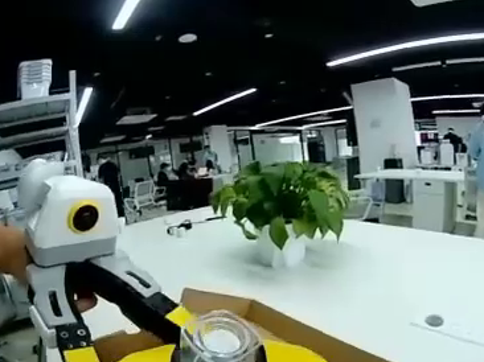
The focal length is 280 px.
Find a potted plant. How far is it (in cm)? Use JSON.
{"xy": [291, 201], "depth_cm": 66.4}
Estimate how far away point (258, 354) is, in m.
0.102
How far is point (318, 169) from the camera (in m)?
0.691
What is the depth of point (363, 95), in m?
4.728
